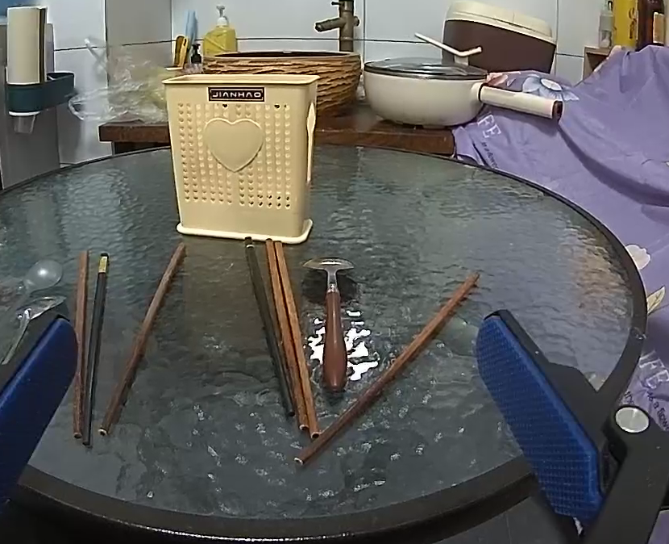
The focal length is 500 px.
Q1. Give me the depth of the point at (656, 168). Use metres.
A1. 0.75 metres

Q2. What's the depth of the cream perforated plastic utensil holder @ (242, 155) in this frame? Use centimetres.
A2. 45 centimetres

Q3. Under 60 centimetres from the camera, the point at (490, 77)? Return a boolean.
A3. false

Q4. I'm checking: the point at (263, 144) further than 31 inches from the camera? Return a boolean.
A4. false

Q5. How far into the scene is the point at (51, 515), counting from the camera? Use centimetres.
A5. 19 centimetres

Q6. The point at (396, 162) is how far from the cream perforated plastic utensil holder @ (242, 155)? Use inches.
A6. 15 inches

